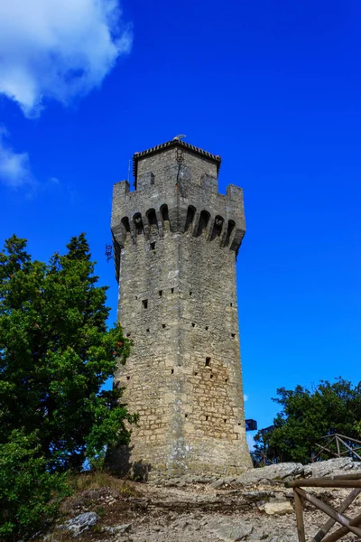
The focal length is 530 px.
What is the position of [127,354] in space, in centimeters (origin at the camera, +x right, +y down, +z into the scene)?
(-172, 272, 1717)

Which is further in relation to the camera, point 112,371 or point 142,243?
point 142,243

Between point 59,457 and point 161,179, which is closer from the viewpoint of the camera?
point 59,457

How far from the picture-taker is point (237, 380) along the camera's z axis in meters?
19.3

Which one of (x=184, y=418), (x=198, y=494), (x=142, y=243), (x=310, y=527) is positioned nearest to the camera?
(x=310, y=527)

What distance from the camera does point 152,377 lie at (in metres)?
18.2

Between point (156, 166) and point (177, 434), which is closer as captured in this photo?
point (177, 434)

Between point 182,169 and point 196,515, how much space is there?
43.8 ft

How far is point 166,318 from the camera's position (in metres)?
18.9

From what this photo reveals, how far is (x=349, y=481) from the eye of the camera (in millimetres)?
6211

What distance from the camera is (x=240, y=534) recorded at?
35.7ft

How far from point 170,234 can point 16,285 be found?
6459 millimetres

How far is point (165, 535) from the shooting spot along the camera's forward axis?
11180 mm

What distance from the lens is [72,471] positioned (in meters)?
15.6

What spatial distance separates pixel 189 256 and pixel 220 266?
5.07 ft

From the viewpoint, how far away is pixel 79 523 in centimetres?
1223

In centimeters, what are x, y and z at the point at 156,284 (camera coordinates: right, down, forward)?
(-90, 49, 1978)

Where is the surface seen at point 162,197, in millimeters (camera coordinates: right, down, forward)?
(-697, -2912, 20906)

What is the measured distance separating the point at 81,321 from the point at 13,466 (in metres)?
5.10

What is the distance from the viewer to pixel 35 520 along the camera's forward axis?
41.1ft

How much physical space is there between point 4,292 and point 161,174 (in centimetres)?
827

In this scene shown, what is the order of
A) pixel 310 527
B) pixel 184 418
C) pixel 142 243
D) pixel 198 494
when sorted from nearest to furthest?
pixel 310 527, pixel 198 494, pixel 184 418, pixel 142 243

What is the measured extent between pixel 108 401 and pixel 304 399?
1210cm
